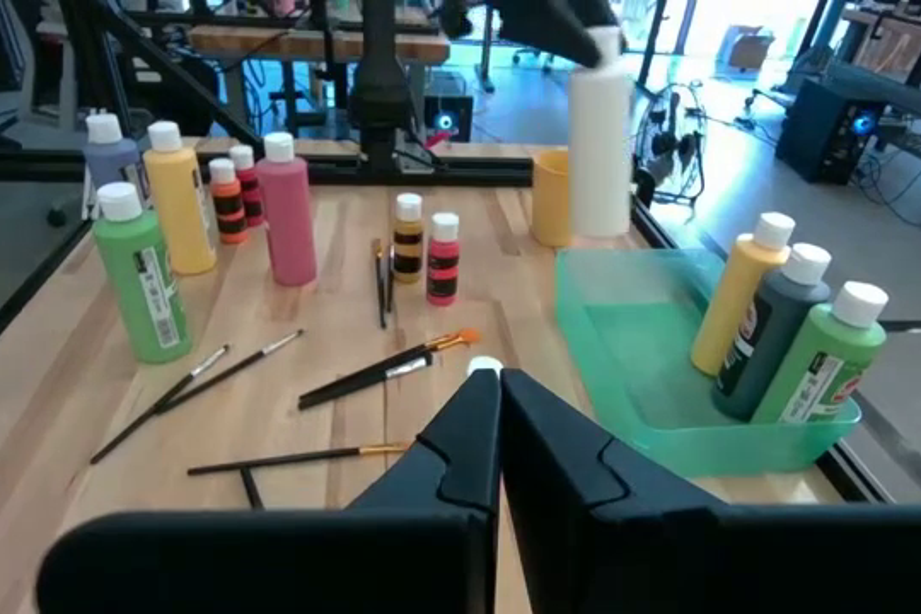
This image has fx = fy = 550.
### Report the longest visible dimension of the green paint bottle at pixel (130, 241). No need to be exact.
16 centimetres

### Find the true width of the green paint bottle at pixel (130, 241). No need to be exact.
5 centimetres

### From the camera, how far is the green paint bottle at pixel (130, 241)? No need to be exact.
43 centimetres

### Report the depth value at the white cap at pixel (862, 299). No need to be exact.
37 centimetres

